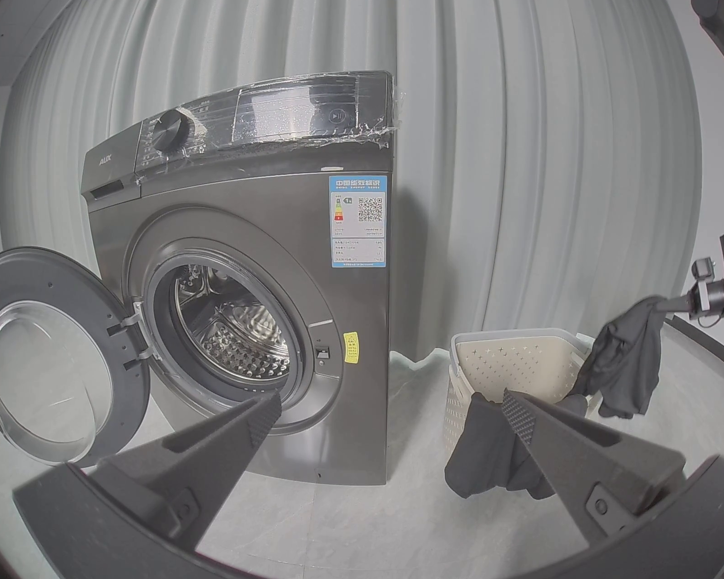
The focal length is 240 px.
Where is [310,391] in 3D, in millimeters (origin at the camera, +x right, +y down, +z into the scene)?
(-91, 178, 394)

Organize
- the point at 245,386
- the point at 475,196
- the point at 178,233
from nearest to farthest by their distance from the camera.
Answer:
the point at 178,233
the point at 245,386
the point at 475,196

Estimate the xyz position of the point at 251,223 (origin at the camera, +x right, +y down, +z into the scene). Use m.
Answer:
(-0.144, -0.083, 0.286)

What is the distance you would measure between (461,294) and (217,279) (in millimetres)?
892

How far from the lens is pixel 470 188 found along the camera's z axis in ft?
2.505

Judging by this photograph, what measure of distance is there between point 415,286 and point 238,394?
2.202 feet

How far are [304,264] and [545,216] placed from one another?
0.947 m

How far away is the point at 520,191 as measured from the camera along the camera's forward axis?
72.9cm

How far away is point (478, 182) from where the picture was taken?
73.7cm

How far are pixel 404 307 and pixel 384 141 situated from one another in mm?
759

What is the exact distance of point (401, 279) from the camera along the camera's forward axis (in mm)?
899

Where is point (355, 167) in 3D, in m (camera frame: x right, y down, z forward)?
(-0.010, -0.138, 0.248)

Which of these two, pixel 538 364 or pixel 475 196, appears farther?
pixel 475 196

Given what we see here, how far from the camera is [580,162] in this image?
62.8cm

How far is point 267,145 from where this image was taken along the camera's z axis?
0.784 ft

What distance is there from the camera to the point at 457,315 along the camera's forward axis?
964 millimetres

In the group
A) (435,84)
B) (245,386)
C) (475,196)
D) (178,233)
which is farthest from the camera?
(475,196)

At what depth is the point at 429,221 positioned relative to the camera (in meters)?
0.760

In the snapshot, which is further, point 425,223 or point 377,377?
point 425,223

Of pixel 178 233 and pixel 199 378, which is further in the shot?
pixel 199 378

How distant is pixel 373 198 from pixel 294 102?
0.148 metres

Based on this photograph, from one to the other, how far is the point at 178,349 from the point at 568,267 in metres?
1.376

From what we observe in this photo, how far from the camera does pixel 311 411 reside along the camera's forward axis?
1.355 feet
